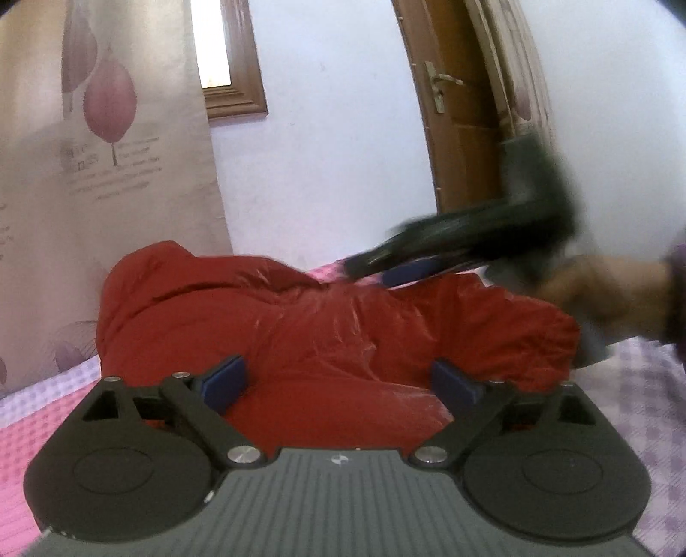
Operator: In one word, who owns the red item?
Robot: Unknown
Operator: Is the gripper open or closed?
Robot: Wide open
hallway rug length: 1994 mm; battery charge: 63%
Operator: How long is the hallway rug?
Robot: 1994 mm
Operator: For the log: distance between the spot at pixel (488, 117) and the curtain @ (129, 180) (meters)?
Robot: 1.208 metres.
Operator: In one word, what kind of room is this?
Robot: Bedroom
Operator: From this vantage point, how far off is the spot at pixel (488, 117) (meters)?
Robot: 1.027 metres.
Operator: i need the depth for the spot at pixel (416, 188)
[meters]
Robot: 0.822 metres.
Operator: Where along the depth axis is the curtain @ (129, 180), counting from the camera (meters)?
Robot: 0.376 metres.
